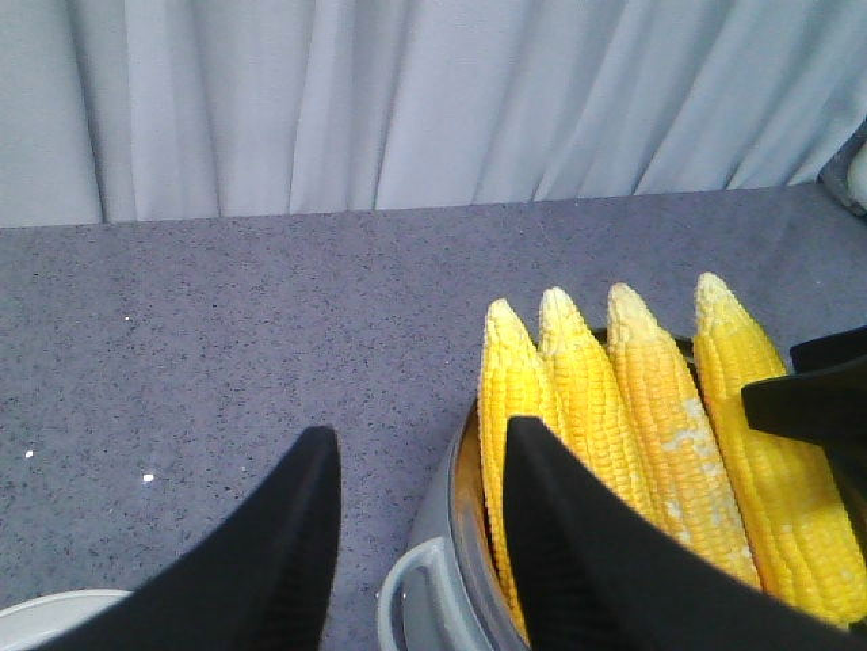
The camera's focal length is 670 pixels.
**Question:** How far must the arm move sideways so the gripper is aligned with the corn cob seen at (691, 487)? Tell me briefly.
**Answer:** Around 13.8 centimetres right.

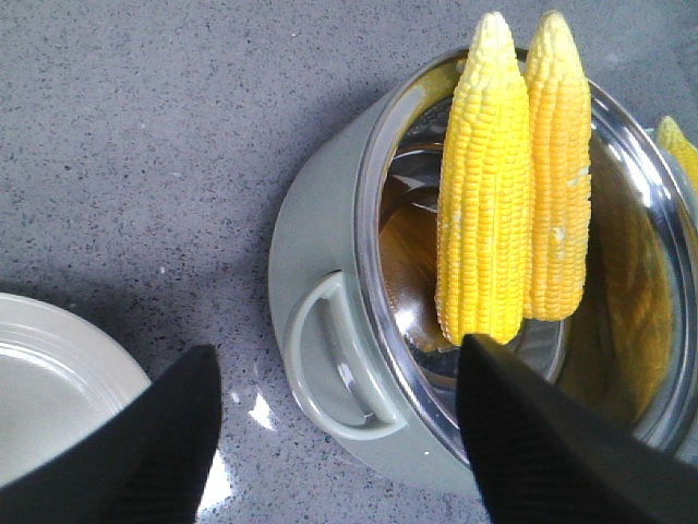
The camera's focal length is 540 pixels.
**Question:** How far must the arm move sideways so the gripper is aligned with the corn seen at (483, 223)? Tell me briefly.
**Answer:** Around 7.7 centimetres right.

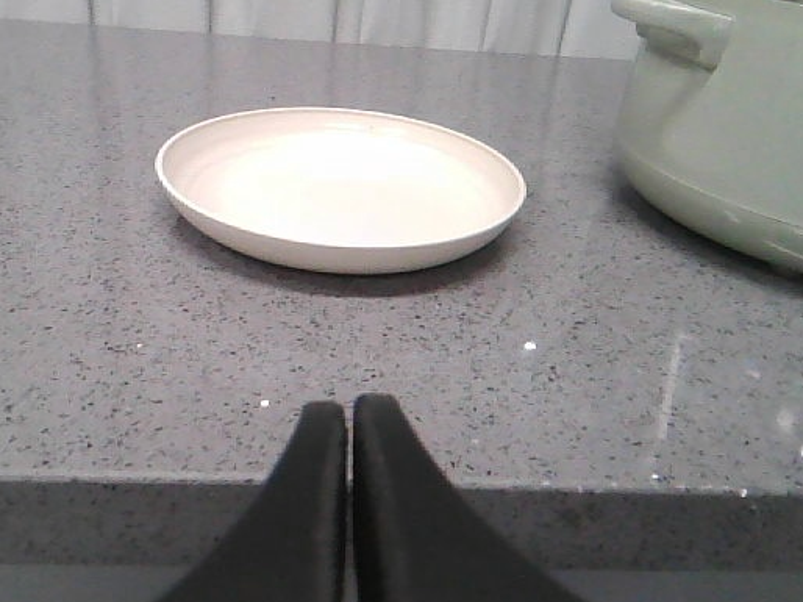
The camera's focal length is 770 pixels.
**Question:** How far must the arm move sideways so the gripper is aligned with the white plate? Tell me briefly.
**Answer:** Around 0.5 centimetres left.

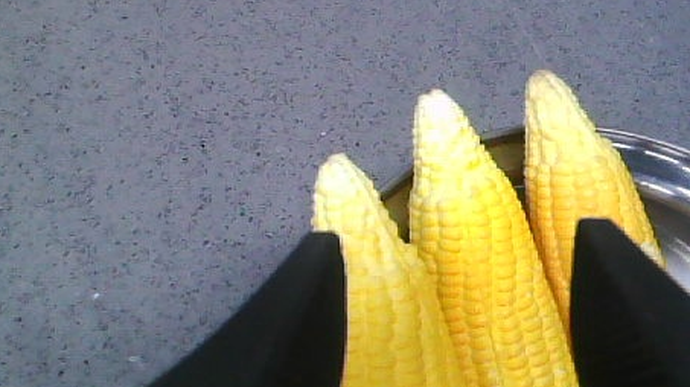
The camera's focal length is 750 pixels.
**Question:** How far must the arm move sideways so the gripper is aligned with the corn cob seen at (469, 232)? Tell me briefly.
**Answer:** Around 0.7 centimetres right.

